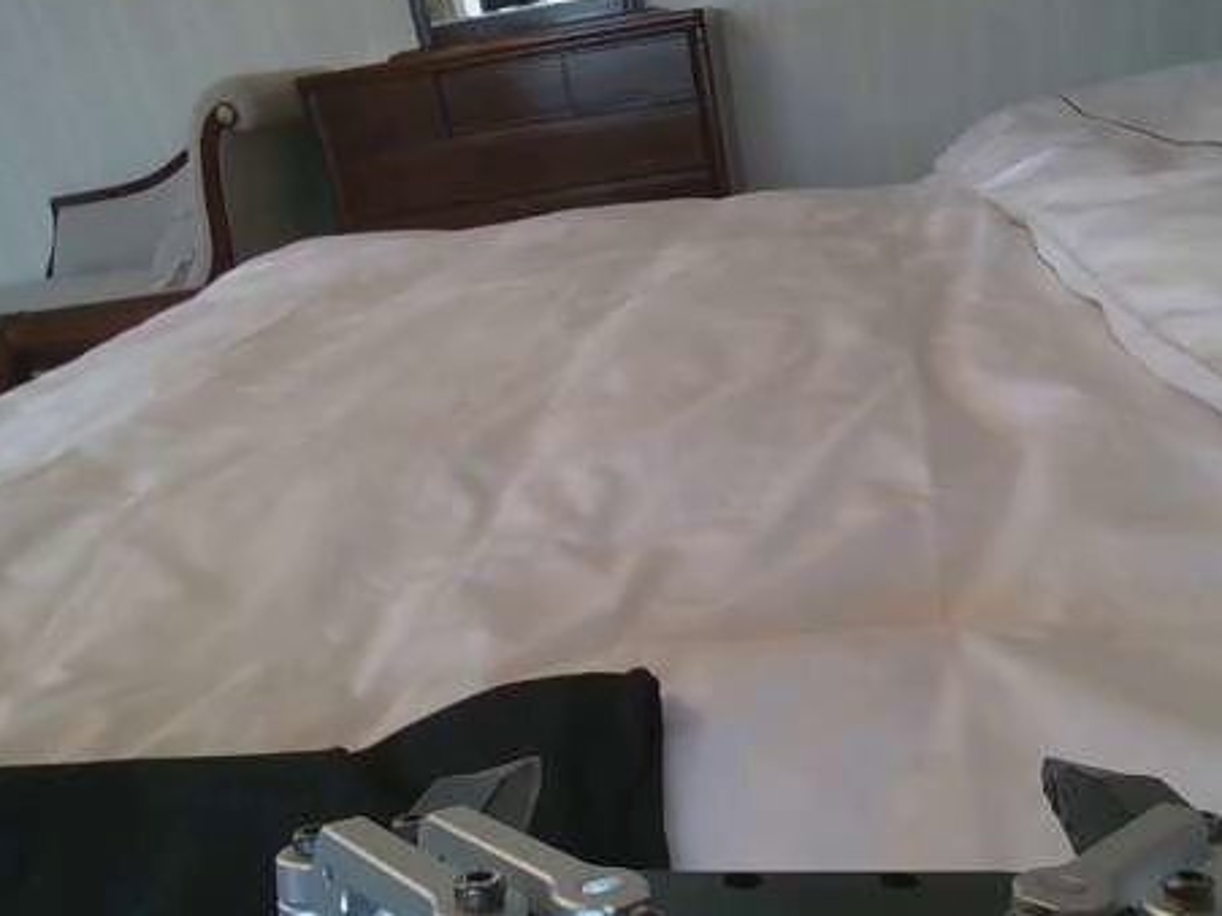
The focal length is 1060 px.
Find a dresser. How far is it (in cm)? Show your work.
Pixel: (499, 128)
Edges: (325, 154), (716, 98)
Span in pixels = sqrt((716 - 325)^2 + (154 - 98)^2) = 395 px
Actual span: about 112.9 cm
Distance = focal length * actual span / span in pixels = 1060 * 112.9 / 395 = 303.0 cm
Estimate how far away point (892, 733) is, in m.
0.362
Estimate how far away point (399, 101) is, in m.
2.922
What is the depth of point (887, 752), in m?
0.354
